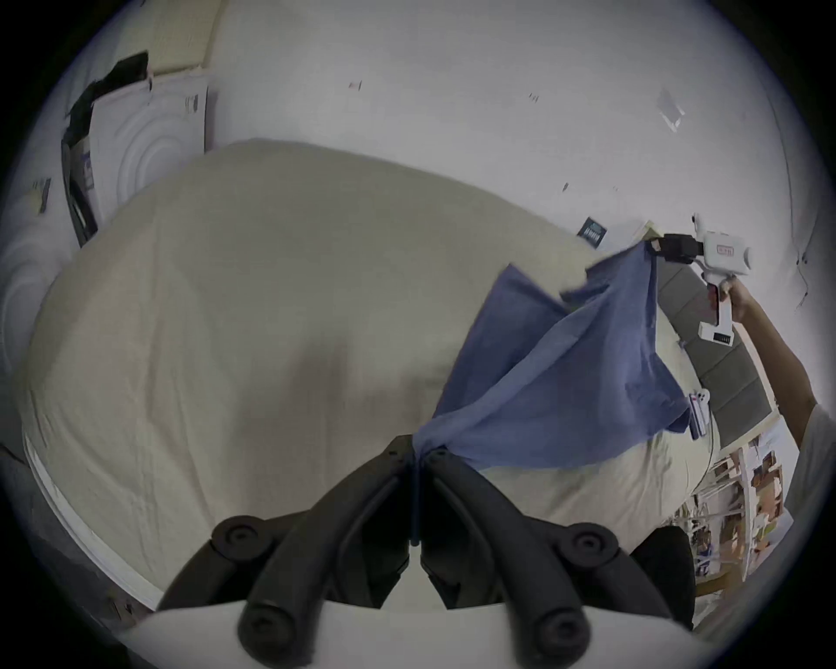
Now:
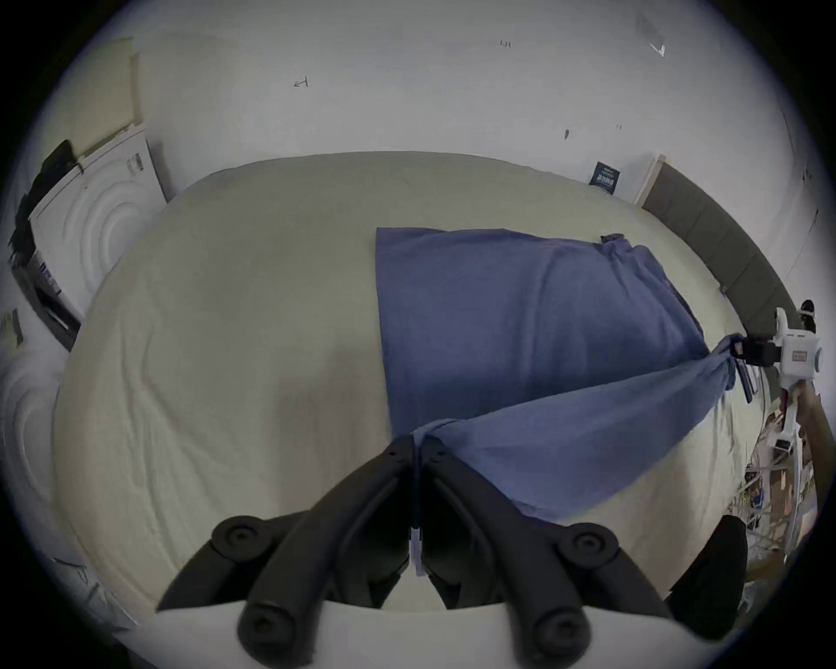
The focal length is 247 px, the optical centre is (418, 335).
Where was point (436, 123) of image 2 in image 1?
[456, 153]
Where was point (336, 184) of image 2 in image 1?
[365, 179]
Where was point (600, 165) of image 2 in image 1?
[589, 220]
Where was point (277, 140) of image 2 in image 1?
[320, 128]
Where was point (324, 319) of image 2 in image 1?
[345, 258]
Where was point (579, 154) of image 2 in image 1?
[572, 208]
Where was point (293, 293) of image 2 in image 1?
[324, 238]
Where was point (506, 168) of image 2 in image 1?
[504, 204]
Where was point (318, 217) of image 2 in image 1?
[349, 197]
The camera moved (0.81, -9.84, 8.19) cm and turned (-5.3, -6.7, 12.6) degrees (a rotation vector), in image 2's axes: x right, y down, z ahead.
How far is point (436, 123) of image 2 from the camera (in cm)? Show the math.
Match in image 1: (456, 153)
Lens distortion: too large to triangulate
Depth by eye: about 63.5 cm
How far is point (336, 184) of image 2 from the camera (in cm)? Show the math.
Match in image 1: (365, 179)
Lens distortion: too large to triangulate
Depth by eye: about 44.2 cm
